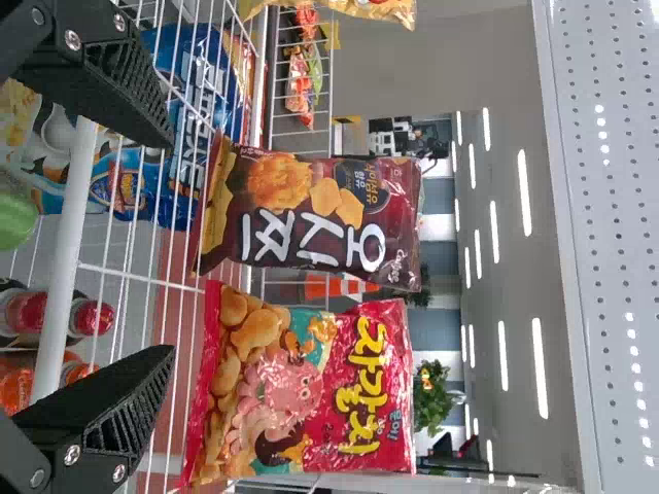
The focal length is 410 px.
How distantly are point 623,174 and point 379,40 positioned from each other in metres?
1.706

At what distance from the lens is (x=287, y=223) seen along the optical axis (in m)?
0.387

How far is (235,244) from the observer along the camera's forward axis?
1.235 feet

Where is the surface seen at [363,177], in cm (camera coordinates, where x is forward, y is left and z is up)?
(42.9, -3.2, 7.1)

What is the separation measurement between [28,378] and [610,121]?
610 millimetres

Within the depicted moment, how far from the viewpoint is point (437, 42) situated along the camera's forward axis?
1.841 meters

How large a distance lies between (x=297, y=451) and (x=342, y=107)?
2.280m

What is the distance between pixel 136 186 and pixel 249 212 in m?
0.148

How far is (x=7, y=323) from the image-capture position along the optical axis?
358mm

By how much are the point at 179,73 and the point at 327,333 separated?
34.7 centimetres

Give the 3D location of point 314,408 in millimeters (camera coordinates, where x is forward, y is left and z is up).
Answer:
(368, 18, -149)

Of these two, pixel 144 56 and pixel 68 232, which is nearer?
pixel 144 56

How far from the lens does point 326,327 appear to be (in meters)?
0.377

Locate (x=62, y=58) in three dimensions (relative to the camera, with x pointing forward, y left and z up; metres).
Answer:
(0.103, 0.070, 0.048)

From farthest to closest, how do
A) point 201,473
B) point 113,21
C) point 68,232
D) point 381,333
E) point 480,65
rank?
point 480,65
point 381,333
point 201,473
point 68,232
point 113,21

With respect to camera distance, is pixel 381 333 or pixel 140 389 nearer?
pixel 140 389

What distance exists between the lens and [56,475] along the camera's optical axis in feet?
0.295

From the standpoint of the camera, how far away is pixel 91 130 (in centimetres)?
25.4

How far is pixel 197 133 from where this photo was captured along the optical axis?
469 millimetres

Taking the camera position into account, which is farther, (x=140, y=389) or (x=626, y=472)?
(x=626, y=472)

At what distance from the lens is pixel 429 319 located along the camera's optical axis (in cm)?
761.6

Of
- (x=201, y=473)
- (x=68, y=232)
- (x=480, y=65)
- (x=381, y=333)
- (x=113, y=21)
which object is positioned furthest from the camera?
(x=480, y=65)

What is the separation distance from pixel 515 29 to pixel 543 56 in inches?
61.62
